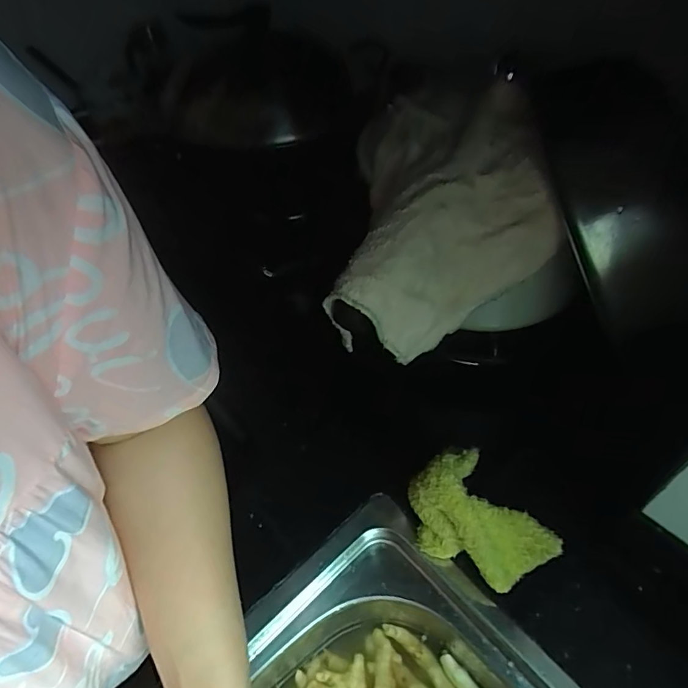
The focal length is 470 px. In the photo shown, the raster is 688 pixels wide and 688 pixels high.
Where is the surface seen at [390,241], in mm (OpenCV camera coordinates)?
(32, -71, 325)

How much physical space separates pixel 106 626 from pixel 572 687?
340 millimetres

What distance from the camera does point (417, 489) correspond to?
16.52 inches

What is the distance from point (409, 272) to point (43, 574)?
0.887ft

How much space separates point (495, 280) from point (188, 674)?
1.088 ft

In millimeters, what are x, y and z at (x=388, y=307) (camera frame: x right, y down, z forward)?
(32, -26, 334)

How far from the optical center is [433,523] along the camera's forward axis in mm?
412

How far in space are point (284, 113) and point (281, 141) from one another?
0.07 meters

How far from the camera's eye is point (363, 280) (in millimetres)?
313

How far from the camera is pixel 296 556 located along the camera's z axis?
0.45 meters

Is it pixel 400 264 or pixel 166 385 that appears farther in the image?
pixel 400 264

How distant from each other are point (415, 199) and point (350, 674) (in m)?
0.45

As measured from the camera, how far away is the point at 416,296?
1.141 ft

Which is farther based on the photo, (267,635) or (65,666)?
(267,635)

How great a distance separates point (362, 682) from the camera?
17.86 inches

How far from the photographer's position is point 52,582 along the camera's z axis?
0.22 meters

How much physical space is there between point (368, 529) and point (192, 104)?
0.67 metres

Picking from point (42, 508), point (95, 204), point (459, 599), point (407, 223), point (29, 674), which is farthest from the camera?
point (459, 599)

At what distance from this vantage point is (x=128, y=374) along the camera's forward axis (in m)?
0.23

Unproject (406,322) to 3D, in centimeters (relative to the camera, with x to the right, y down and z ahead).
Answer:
(4.7, -1.6, 35.3)

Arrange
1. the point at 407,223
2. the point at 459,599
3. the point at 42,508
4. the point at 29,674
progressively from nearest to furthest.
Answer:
the point at 42,508
the point at 29,674
the point at 407,223
the point at 459,599

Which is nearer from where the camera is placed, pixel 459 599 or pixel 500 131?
pixel 500 131

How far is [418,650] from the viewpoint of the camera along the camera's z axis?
469 millimetres
